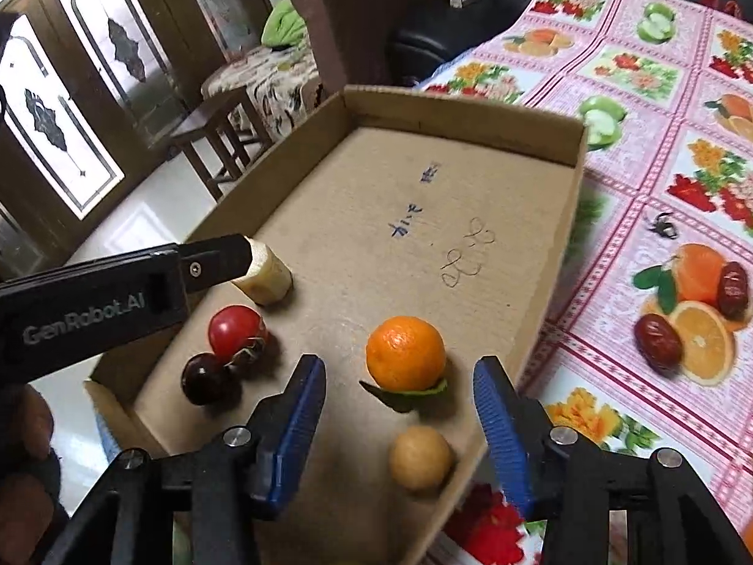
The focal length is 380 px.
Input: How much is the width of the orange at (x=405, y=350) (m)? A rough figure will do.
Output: Around 0.03m across.
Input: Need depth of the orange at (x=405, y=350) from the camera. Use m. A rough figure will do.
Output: Maybe 0.15m.
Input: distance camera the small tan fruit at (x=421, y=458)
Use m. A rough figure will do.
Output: 0.13m from the camera.
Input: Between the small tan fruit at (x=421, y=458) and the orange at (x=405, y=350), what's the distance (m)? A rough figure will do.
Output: Straight line: 0.04m.
